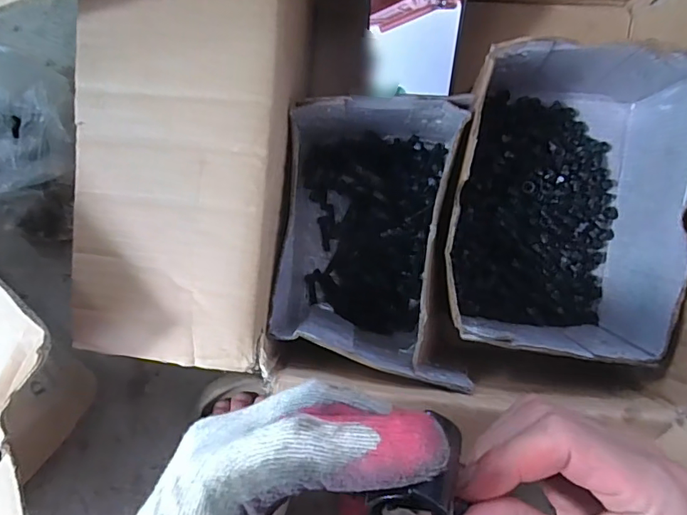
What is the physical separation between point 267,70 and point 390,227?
0.594 feet

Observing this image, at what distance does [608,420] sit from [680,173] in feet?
0.564

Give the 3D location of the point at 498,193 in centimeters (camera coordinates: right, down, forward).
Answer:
(12.8, -5.3, 41.8)

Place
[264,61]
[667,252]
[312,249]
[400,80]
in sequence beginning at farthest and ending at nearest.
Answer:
[312,249]
[400,80]
[667,252]
[264,61]

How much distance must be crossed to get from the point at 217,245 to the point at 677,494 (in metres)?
0.263

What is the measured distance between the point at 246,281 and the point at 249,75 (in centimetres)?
13.1

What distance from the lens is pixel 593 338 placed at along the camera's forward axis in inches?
15.57

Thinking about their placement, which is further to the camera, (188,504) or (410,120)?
(410,120)

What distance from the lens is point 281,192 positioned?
0.344 meters

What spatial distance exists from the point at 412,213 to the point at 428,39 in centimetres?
13.8

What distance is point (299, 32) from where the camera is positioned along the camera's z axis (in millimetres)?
369

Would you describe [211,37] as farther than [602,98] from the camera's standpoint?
No

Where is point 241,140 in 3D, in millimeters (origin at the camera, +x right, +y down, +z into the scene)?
(-67, -76, 319)

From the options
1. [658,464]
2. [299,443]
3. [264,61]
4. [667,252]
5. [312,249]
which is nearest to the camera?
[299,443]

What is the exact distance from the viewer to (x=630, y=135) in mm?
421

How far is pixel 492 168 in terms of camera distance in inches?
16.27

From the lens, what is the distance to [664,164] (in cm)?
36.5

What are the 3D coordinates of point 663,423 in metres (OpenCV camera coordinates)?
(0.202, 0.105, 0.323)

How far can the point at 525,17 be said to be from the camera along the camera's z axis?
43.9cm

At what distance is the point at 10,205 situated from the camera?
1.477 ft

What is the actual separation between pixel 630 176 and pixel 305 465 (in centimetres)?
38.2

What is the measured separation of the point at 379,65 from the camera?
0.392 metres

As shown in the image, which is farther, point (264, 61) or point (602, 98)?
point (602, 98)
